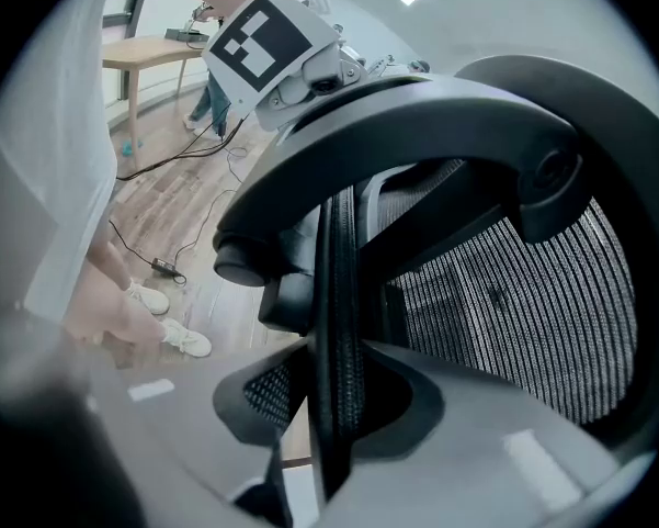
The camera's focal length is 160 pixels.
Say how far the surface at (240, 183) is from the surface at (237, 135). Answer in m.

0.80

Estimate depth: the surface at (237, 135). Answer in m.

1.43

When you look at this photo, can you tell me which of the two, the surface at (240, 183) or the surface at (183, 246), is positioned farther away from the camera that took it?

surface at (240, 183)

